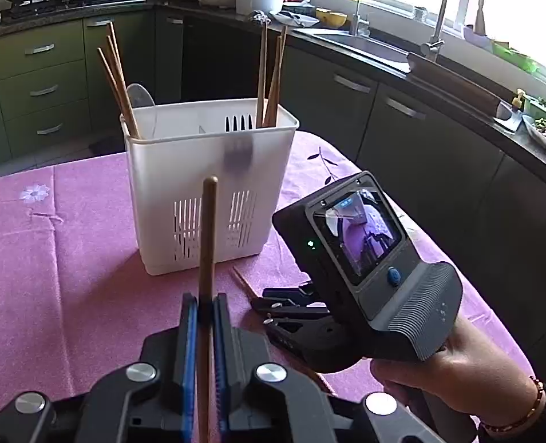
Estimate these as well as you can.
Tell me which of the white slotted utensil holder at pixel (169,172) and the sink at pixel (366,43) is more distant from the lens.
The sink sits farther back.
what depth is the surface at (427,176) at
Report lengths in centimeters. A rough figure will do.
Maybe 92 cm.
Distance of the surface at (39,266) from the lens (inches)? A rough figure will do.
About 12 in from the camera.
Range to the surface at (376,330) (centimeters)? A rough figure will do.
18 cm from the camera.
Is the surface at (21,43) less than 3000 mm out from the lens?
yes
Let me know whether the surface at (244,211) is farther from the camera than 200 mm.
yes
